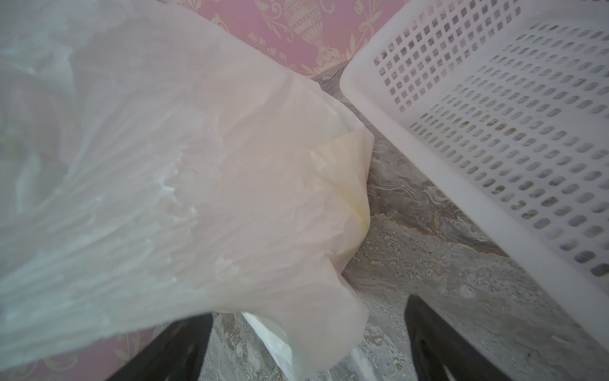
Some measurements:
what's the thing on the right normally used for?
It's a basket, normally used for holding or carrying things like laundry or household items.

Given the surface at (492,279) and the surface at (195,297), return the one closer to the camera.
the surface at (195,297)

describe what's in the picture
A crumpled whitish plastic bag fills the left side next to a white perforated plastic basket on a grey marbled surface, with pink patterned material behind and dark gripper fingers at the bottom.

nearer the camera? the surface at (370,186) or the surface at (414,258)
the surface at (414,258)

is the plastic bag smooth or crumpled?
crumpled

What's the depth to the white perforated basket at (494,132)?
22.1 centimetres

